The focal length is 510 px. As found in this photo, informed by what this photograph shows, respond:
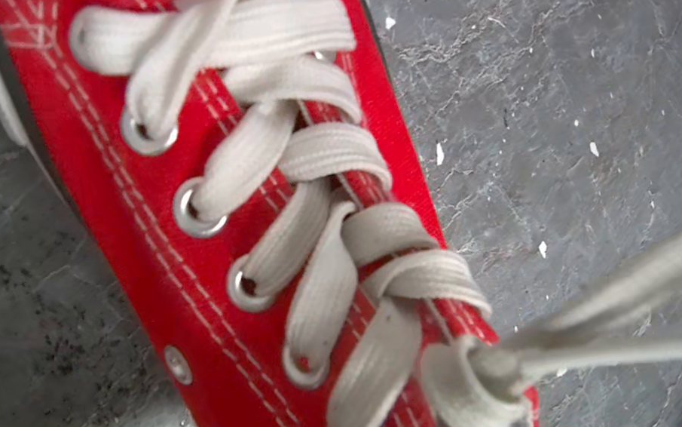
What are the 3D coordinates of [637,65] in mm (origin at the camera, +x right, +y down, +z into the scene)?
(132, -62, 244)

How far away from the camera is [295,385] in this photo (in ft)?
0.271

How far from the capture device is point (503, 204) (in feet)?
0.649

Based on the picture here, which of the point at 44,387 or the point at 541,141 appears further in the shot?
the point at 541,141

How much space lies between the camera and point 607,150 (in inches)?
9.09

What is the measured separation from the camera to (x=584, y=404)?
0.220 meters

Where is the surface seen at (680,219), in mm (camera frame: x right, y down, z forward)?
(162, 3, 260)

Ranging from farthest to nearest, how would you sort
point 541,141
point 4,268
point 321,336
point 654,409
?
1. point 654,409
2. point 541,141
3. point 4,268
4. point 321,336

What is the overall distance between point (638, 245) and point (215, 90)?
0.222 metres

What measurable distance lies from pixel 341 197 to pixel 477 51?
4.97 inches

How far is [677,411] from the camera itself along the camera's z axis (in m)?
0.255

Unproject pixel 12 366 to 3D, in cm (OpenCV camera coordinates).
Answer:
(-7.8, 3.4, 11.2)

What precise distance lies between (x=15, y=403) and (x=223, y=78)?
0.090 metres

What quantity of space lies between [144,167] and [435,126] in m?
0.122

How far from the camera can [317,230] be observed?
0.086 m

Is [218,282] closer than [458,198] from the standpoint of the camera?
Yes

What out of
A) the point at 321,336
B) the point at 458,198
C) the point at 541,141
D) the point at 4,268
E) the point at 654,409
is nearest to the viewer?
the point at 321,336

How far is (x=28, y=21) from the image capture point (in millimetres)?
79

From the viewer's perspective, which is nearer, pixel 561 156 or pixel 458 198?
pixel 458 198

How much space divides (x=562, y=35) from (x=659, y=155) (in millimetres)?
79

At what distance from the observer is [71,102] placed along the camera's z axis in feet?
0.263

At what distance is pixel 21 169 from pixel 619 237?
23.1 centimetres

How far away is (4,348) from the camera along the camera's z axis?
112mm
